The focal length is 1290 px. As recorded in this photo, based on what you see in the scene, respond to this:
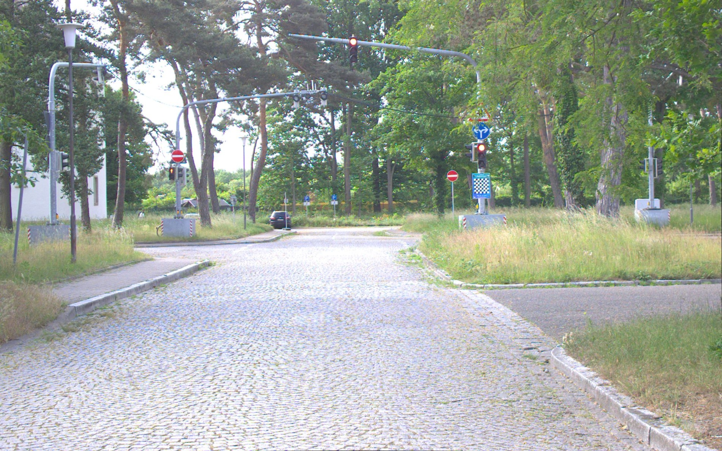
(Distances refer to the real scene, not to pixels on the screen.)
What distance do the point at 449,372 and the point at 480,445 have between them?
357 centimetres

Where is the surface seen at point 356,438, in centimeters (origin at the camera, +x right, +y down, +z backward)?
(-2, 142, -845)

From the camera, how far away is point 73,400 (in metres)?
10.4

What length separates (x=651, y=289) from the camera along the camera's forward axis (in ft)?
73.3

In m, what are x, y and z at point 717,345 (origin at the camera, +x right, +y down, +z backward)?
(3.07, 1.06, -11.01)

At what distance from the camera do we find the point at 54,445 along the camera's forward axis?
335 inches

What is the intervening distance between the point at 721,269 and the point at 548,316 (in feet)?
25.6

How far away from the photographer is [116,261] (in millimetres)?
30999

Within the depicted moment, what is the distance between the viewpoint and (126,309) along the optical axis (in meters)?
20.1

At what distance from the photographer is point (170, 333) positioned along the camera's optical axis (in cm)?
1586

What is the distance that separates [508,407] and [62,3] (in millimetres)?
51906

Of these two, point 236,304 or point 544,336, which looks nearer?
point 544,336

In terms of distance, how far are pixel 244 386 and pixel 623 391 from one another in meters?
3.16

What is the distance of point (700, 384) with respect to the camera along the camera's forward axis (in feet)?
30.8

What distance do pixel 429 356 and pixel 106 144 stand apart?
44.1 metres

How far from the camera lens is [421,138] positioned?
7469 centimetres

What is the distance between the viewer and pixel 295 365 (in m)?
12.2

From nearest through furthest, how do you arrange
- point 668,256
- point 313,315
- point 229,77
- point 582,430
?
point 582,430 < point 313,315 < point 668,256 < point 229,77

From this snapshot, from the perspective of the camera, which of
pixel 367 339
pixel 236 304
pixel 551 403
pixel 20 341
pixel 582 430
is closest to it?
pixel 582 430

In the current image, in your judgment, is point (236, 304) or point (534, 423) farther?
point (236, 304)

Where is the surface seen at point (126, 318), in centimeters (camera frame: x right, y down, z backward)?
(-331, 137, -1833)

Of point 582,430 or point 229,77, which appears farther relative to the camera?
point 229,77

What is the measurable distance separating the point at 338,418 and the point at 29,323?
771 centimetres
